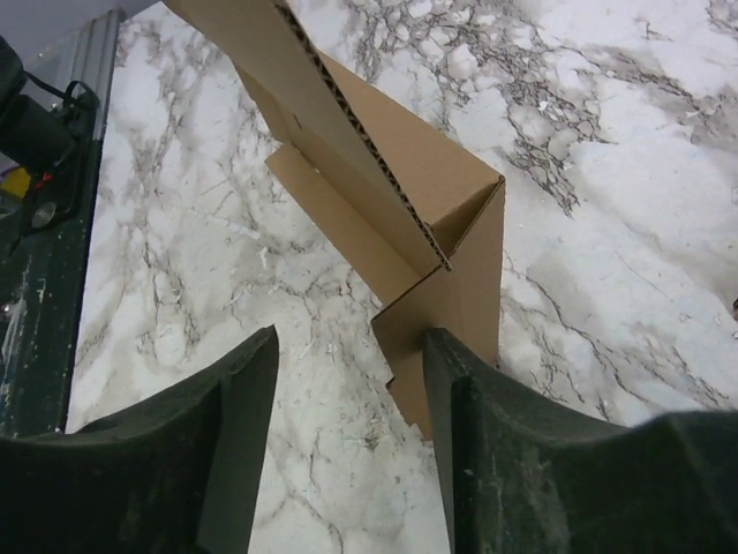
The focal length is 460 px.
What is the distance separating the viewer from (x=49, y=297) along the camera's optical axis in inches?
15.88

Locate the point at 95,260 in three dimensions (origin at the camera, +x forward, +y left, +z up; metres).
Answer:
(0.405, 0.248, 0.017)

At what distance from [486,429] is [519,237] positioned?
0.211 m

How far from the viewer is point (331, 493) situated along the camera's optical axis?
0.243 m

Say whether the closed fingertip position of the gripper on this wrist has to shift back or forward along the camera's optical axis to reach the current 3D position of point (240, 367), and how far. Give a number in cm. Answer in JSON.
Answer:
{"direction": "back", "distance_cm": 4.4}

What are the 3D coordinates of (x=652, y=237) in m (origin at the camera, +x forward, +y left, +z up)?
(0.244, -0.153, 0.023)

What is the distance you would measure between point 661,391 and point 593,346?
0.116ft

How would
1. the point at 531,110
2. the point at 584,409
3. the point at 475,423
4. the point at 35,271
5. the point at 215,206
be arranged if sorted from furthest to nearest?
the point at 35,271
the point at 215,206
the point at 531,110
the point at 584,409
the point at 475,423

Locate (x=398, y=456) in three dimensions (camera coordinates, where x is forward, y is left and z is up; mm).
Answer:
(239, -14, -94)

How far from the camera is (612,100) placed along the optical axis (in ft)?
0.956

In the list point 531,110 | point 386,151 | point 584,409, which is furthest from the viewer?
point 531,110

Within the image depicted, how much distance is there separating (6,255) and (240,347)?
1.547 feet

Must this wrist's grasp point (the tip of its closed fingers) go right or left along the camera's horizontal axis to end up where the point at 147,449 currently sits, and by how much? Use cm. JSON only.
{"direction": "left", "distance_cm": 2.4}

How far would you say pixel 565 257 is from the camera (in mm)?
256

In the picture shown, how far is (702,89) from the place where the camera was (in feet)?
0.897

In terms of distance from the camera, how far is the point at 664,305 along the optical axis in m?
0.227

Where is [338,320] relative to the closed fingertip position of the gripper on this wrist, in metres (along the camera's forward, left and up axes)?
(0.140, 0.014, -0.008)

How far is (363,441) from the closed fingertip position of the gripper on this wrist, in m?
0.122

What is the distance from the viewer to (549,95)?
31.1 cm

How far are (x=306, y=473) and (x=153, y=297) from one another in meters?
0.195

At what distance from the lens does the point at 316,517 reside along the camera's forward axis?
0.787 feet

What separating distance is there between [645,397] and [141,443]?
224mm

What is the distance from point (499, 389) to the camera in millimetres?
91

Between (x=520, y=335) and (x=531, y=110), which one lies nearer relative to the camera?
(x=520, y=335)

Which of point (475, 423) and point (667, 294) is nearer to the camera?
point (475, 423)

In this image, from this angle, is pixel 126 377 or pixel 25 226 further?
pixel 25 226

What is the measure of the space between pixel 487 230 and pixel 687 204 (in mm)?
170
